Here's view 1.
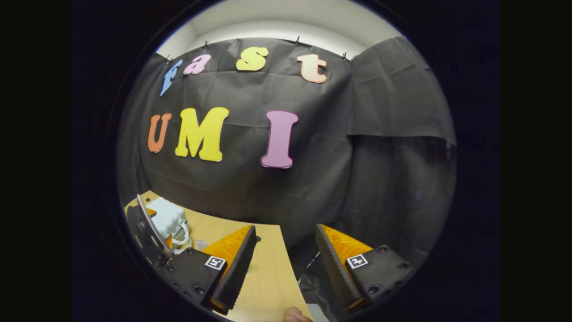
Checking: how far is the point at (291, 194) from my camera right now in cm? 78.3 centimeters.
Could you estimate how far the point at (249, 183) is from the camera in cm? 71.8 centimeters.
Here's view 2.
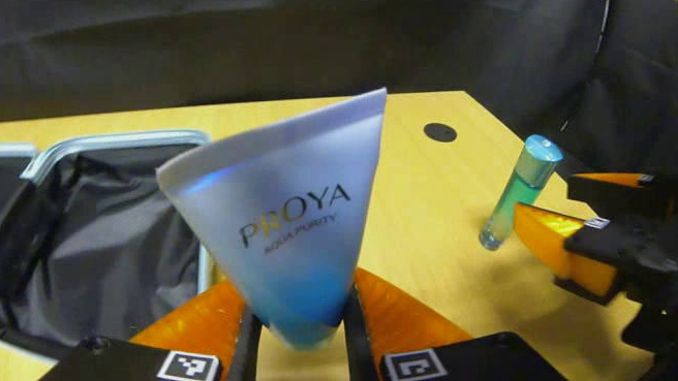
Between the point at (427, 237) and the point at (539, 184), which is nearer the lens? The point at (539, 184).
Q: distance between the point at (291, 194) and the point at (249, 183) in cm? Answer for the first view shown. 24.9 centimeters.
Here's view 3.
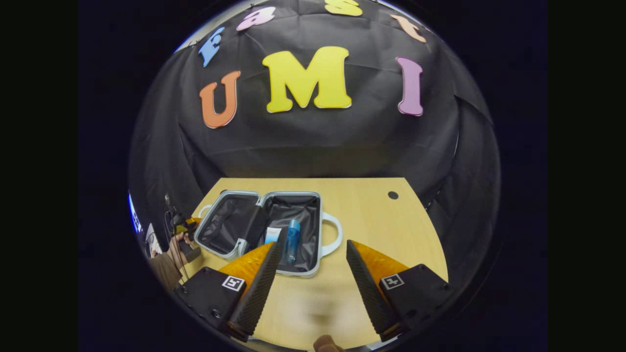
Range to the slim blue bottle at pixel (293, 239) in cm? 43.9 centimeters.
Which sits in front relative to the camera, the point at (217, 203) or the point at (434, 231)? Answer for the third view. The point at (434, 231).
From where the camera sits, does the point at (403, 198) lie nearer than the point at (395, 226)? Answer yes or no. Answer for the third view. No.
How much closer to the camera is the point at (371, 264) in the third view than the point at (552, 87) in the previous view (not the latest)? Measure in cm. 50.4 centimeters.
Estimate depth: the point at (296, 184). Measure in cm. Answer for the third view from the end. 78.2 centimeters.
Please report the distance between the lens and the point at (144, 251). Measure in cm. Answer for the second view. 27.3 centimeters.
